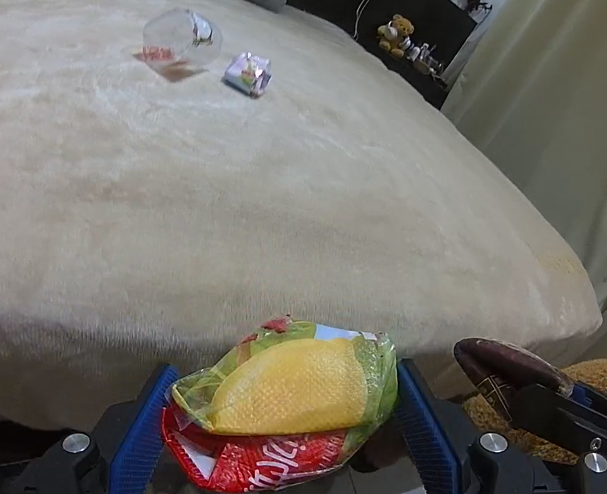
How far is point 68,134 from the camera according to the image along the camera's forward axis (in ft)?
0.694

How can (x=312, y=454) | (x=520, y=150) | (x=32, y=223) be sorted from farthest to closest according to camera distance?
(x=520, y=150), (x=32, y=223), (x=312, y=454)

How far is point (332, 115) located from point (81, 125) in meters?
0.337

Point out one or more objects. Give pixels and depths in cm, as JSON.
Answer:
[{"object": "bed", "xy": [101, 141], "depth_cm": 22.5}]

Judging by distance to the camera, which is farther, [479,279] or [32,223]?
[479,279]

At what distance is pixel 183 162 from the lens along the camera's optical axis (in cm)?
25.3

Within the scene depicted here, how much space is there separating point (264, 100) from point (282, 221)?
0.707 feet

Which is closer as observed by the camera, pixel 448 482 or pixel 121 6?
pixel 448 482

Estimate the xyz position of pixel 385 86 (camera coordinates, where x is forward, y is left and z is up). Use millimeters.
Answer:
(931, -220, 426)

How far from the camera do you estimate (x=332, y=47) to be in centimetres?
110.8

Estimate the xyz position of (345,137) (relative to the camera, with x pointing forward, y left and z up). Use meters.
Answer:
(0.443, -0.051, 0.132)

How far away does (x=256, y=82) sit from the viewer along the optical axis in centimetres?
41.3

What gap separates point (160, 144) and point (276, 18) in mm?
1202

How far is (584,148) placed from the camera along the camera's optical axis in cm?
116.9

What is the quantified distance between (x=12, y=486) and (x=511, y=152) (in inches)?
76.12

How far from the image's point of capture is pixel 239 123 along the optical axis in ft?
1.106

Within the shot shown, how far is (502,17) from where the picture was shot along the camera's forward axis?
1688 millimetres

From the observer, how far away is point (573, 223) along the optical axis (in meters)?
1.169
